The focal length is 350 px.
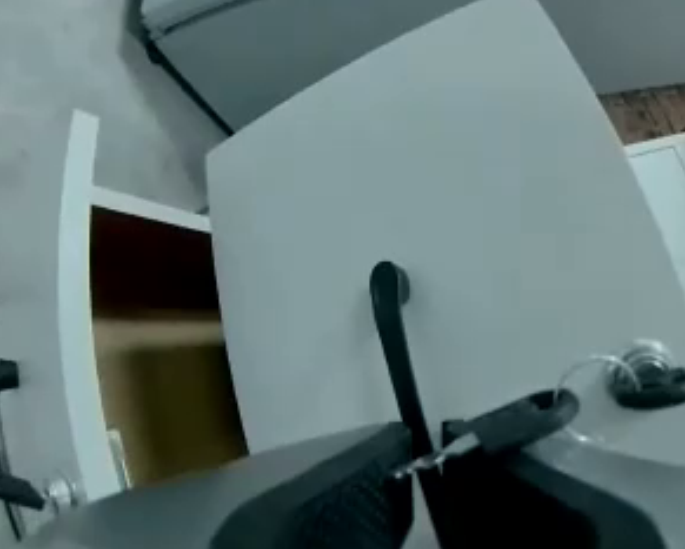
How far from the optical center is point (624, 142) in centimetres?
76.4

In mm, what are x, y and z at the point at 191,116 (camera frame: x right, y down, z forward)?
(-279, -274, 597)

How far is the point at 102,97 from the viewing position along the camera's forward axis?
1.238ft

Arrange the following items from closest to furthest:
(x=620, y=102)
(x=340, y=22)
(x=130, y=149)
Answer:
1. (x=130, y=149)
2. (x=340, y=22)
3. (x=620, y=102)

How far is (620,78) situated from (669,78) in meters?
0.217

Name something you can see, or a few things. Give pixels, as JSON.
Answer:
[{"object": "thin black handle", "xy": [389, 328]}, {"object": "key", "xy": [655, 385]}]

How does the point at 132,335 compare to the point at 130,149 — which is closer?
the point at 132,335

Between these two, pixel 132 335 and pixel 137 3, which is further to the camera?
pixel 137 3

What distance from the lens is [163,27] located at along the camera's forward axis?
427 mm

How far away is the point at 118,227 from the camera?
0.684 ft

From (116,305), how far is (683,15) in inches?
42.54

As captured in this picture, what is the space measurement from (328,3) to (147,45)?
0.944ft

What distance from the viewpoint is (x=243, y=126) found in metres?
0.704

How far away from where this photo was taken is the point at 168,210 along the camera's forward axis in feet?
0.733

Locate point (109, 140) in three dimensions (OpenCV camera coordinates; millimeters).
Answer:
(-284, -151, 385)

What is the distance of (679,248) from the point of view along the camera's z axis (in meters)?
0.260

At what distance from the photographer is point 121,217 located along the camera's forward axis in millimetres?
201

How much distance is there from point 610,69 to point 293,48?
770 mm
